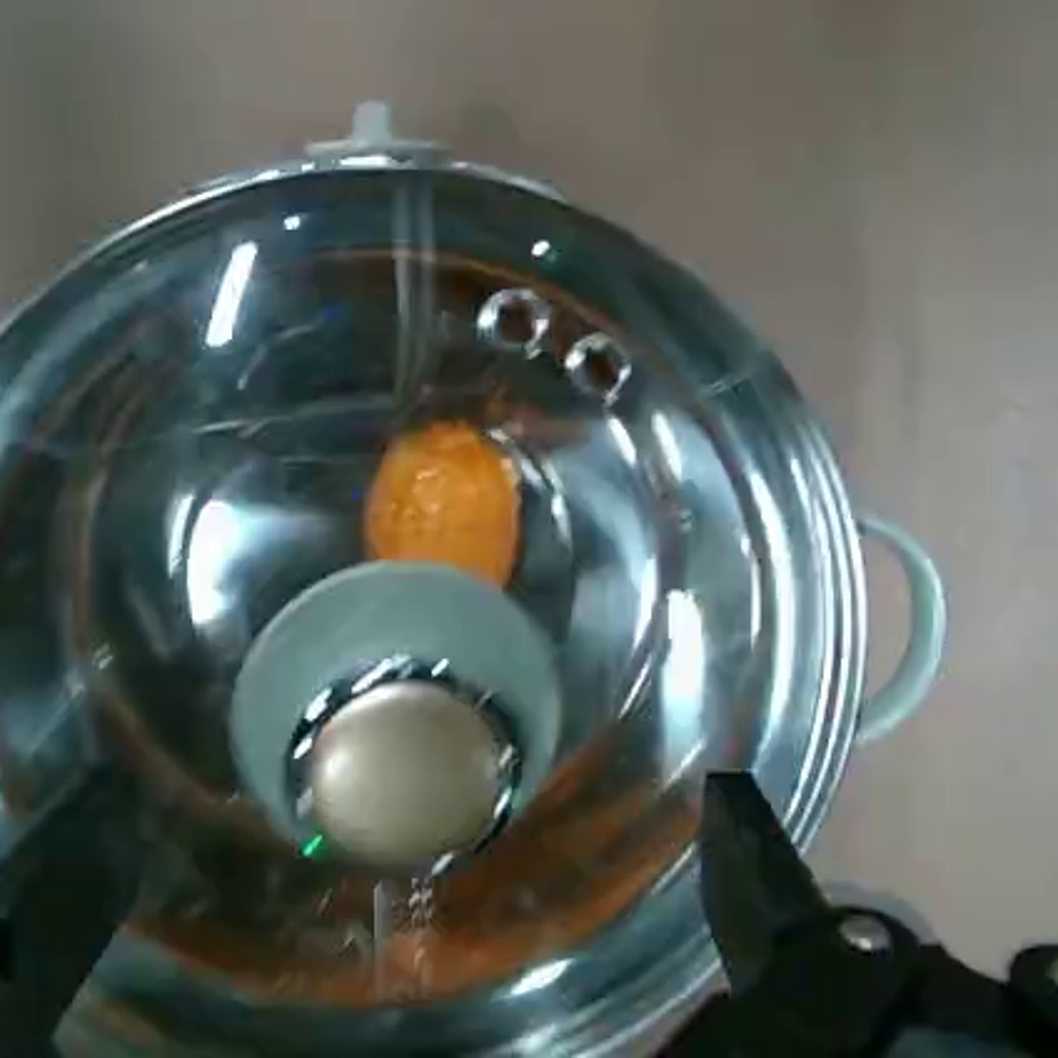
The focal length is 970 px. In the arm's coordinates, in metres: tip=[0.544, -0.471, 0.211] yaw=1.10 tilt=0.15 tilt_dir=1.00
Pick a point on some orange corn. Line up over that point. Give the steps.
Orange corn: pixel (440, 500)
Spot straight below the gripper: (420, 763)
Error right in the image ≈ 0.015 m
Error up in the image ≈ 0.025 m
Image right, in the arm's axes = (cos(yaw), sin(yaw)) = (cos(1.10), sin(1.10)) = (0.454, 0.891)
Image up, in the arm's axes = (-sin(yaw), cos(yaw)) = (-0.891, 0.454)
Move = error right · image right + error up · image up = 0.015 · (0.454, 0.891) + 0.025 · (-0.891, 0.454) = (-0.015, 0.025) m
New position = tip + move = (0.544, -0.471) + (-0.015, 0.025) = (0.529, -0.446) m
Length of the move = √((-0.015)² + 0.025²) = 0.029 m
Lined up already (within 0.02 m)? 0.029 ≥ 0.02, so no
